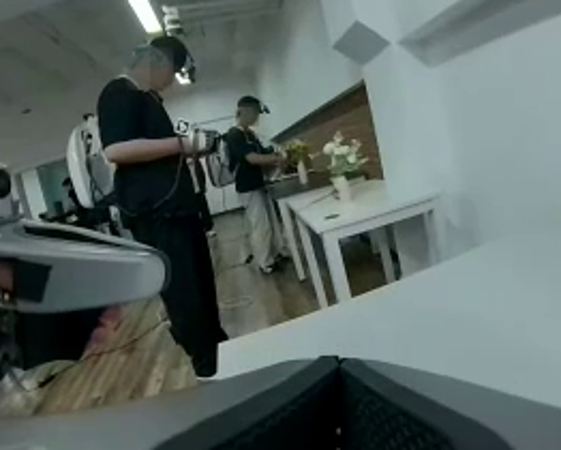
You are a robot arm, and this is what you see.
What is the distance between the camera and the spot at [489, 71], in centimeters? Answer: roughly 100.2 cm
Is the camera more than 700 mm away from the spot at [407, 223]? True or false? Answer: true
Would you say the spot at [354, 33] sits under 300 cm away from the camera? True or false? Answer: true
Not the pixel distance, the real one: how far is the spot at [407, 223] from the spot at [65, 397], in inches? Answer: roughly 91.2 in
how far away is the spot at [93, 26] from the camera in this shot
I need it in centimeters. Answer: roughly 372.0 cm
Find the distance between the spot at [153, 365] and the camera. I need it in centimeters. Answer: roughly 195.0 cm
